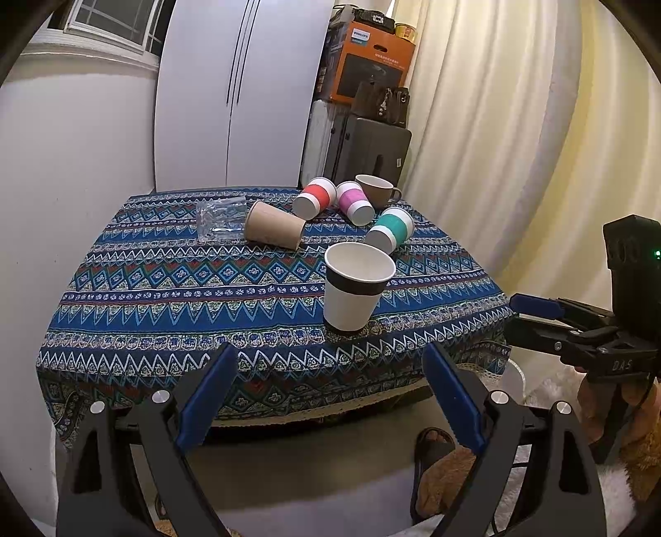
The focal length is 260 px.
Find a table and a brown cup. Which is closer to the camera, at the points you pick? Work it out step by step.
Table: pixel (165, 298), depth ≈ 27.6 cm
Brown cup: pixel (272, 225), depth ≈ 37.5 cm
Depths: 27.6 < 37.5
Closer to the camera: table
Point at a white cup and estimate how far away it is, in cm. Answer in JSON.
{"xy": [355, 284], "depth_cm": 23.8}
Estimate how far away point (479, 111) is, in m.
0.78
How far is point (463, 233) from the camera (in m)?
1.02
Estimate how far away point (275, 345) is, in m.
0.26
